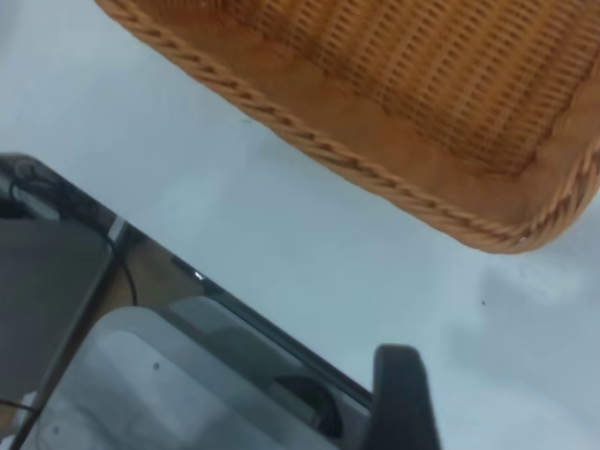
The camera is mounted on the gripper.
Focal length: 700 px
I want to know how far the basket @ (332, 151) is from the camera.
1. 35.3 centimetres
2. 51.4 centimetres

1

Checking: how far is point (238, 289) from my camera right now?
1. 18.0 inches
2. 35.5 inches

1

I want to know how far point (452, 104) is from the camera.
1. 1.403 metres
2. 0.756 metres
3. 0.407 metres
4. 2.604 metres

3

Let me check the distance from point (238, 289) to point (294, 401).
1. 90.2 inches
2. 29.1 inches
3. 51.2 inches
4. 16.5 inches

4

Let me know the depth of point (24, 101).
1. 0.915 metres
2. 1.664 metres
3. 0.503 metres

3

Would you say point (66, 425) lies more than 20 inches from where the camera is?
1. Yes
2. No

1

